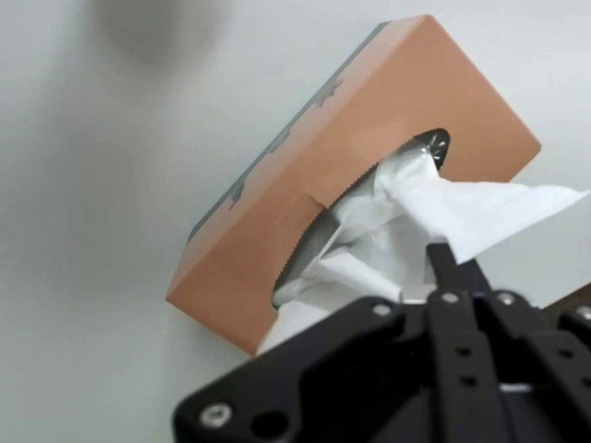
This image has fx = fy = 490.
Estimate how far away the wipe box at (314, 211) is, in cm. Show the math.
Physical size ≈ 23.3 cm
Opposite edges: (192, 316), (479, 72)
Size in pixels = √((479 − 192)² + (316 − 72)²) = 377 px
Distance from the camera = focal length × physical size / size in pixels = 490 × 23.3 / 377 = 30.3 cm
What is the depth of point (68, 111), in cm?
37.2
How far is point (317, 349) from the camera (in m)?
0.10
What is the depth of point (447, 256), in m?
0.16
